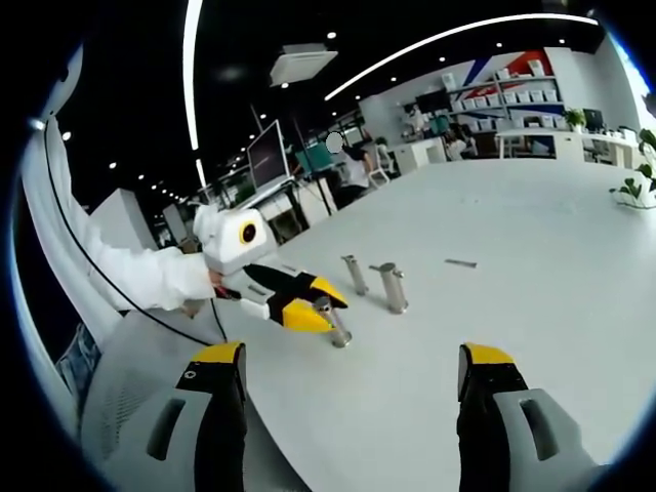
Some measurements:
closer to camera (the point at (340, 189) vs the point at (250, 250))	the point at (250, 250)
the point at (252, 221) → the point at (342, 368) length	7.5 in
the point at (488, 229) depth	13.1 in
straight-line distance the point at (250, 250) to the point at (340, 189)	94.8 in
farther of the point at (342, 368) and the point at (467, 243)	the point at (467, 243)
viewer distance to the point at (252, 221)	9.1 in
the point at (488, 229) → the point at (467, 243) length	2.5 in
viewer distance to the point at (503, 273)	9.1 in
